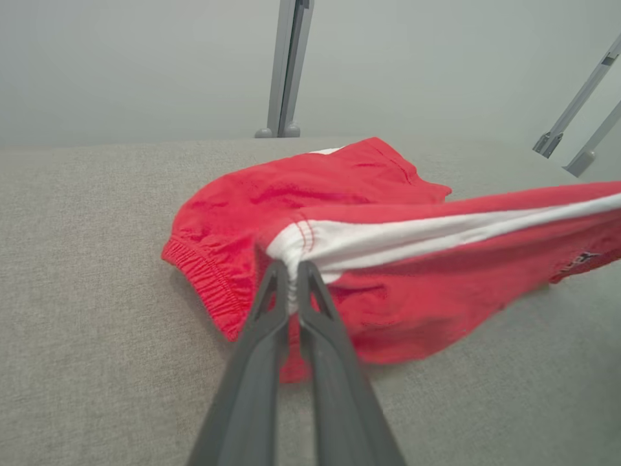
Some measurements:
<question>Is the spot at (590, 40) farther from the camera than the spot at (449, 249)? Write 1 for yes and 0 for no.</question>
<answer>1</answer>
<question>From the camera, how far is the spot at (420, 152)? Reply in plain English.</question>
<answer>It's 47.4 cm away.</answer>
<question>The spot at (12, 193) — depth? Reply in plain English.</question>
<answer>26.6 cm or so.</answer>
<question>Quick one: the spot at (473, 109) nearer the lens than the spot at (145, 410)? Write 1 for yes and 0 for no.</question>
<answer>0</answer>
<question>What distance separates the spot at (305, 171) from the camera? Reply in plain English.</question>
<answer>I'd estimate 31.5 cm.</answer>
